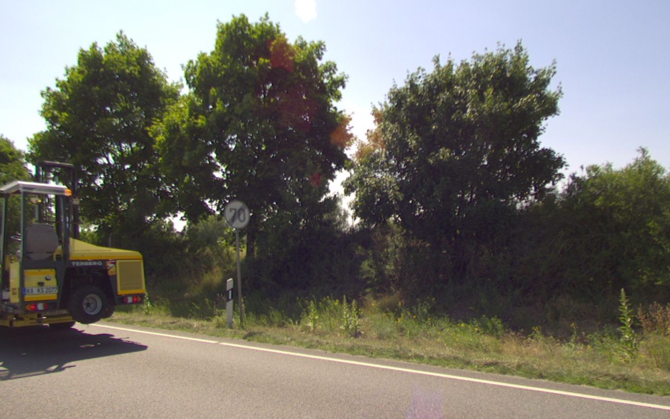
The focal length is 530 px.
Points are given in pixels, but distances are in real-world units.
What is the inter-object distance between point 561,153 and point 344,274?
642cm

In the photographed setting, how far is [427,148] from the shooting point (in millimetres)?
12929

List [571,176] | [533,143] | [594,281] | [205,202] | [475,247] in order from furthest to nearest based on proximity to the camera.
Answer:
1. [205,202]
2. [533,143]
3. [475,247]
4. [571,176]
5. [594,281]

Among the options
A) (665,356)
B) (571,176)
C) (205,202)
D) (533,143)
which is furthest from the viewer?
(205,202)

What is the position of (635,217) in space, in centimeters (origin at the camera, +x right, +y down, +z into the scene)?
(609, 16, 1071)

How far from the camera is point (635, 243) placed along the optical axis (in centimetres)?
1051

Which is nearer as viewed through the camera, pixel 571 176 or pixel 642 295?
pixel 642 295

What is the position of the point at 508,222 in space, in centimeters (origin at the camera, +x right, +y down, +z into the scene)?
(472, 37, 1431)

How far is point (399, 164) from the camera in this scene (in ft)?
47.9

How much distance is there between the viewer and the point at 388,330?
10.3m

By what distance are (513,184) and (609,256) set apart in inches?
130

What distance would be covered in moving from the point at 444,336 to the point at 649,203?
4.82 m

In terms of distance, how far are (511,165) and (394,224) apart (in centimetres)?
326

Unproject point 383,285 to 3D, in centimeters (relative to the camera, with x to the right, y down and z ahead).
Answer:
(128, 195, 1384)

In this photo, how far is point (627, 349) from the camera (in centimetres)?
778

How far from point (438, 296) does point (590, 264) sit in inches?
136

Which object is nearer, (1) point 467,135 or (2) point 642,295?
(2) point 642,295

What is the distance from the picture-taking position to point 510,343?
900 centimetres

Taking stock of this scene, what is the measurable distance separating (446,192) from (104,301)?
8.00 metres

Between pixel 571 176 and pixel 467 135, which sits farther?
pixel 467 135

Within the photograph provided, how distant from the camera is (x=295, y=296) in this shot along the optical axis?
15.1 m

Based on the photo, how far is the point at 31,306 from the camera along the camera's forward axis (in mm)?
7965

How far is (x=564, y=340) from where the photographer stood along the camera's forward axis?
943cm
